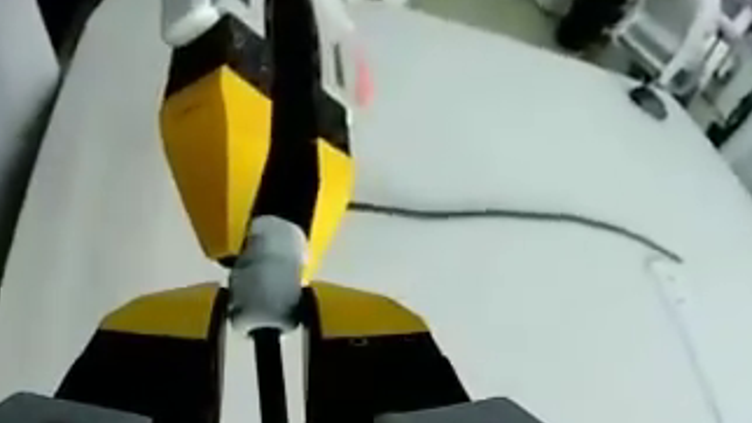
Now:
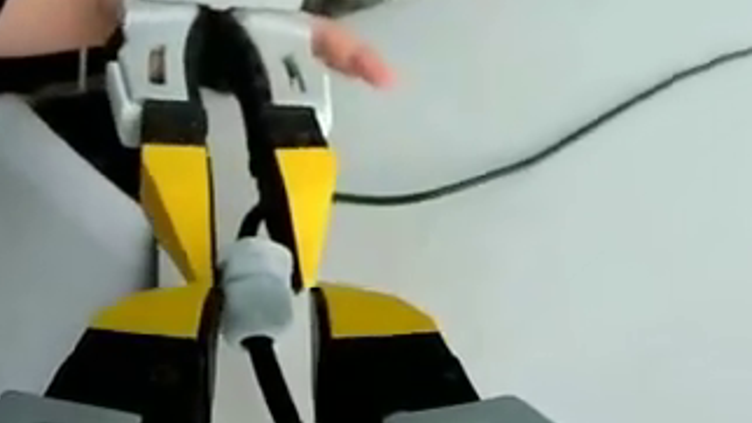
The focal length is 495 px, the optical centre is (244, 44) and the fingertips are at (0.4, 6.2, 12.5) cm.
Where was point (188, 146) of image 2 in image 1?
[256, 92]
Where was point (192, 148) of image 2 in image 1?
[260, 97]
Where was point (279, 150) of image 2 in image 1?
[319, 140]
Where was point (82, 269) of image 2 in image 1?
out of view
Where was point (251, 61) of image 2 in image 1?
[310, 30]
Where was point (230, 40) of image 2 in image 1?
out of view
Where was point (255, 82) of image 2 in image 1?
[312, 56]
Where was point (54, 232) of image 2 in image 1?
out of view
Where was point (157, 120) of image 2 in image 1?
[238, 45]
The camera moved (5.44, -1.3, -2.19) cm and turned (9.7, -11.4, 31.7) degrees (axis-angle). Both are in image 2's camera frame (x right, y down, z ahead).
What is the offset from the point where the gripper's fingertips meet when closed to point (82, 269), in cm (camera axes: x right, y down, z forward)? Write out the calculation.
In image 1: out of view, so can't triangulate
Depth by eye: about 31.2 cm
Right of the camera: about -11.5 cm
Down from the camera: about 16.0 cm
From the fingertips = (right, down, depth) - fingertips = (-11.5, 16.0, 31.2) - (0.4, 6.2, 12.5) = (-11.9, 9.8, 18.7) cm
Between the fingers? no
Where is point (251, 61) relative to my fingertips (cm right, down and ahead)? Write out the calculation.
In image 1: (310, 30)
Lens distortion: small
Without the rotation = (310, 30) rotated by (-9.7, 11.4, -31.7) degrees = (415, 49)
Parallax in x = 415 - 251 = 164 px
Pixels from centre = 415 - 244 = 171 px
Depth = (focal length * move right - pixels from centre * move ahead) / parallax = (495 * 5.44 - 171 * (-2.19)) / 164 = (2692.8 - (-374.49)) / 164 = 3067.29 / 164 = 18.7 cm
Right of the camera = (x - centre x) * depth / focal length = (251 - 244) * 18.7 / 495 = 0.3 cm
Down from the camera = (y - centre y) * depth / focal length = (61 - 44) * 18.7 / 495 = 0.6 cm
From the fingertips = (right, down, depth) - fingertips = (0.3, 0.6, 18.7) - (0.4, 6.2, 12.5) = (-0.1, -5.6, 6.2) cm
Between the fingers? no
